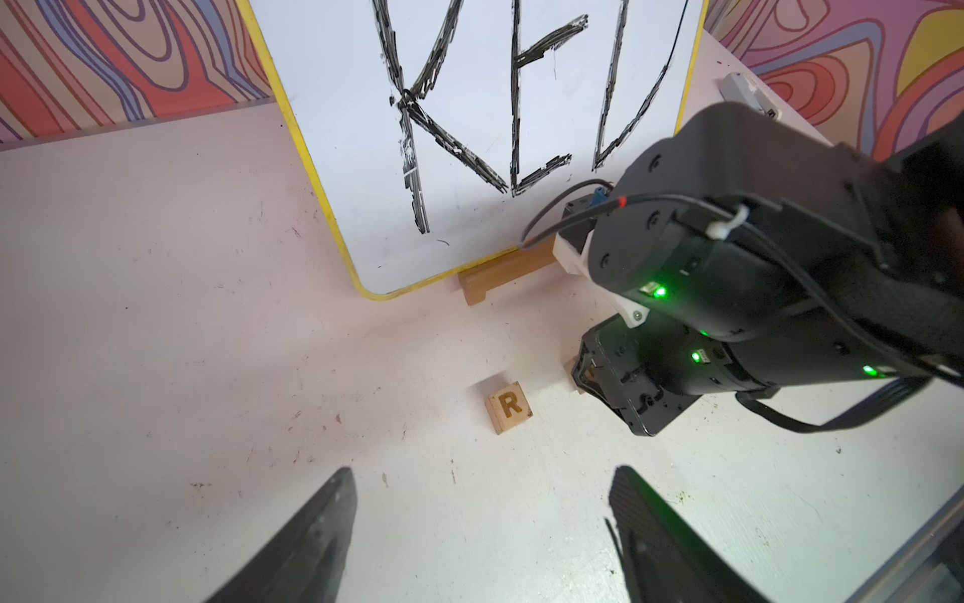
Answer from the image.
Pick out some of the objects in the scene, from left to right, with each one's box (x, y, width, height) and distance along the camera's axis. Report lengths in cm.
whiteboard with yellow frame: [238, 0, 467, 298]; 24.0 cm
wooden stand: [458, 238, 97, 68]; 32.0 cm
wooden letter block: [486, 382, 47, 52]; 29.3 cm

